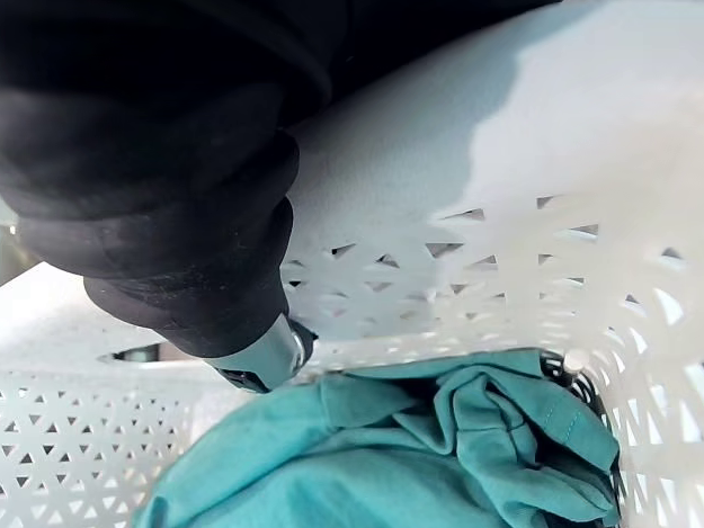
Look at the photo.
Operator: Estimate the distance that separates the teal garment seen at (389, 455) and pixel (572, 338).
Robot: Best guess: 0.099 metres.
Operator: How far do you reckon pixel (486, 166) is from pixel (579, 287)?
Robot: It's about 0.066 metres.
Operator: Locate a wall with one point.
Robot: (501, 139)
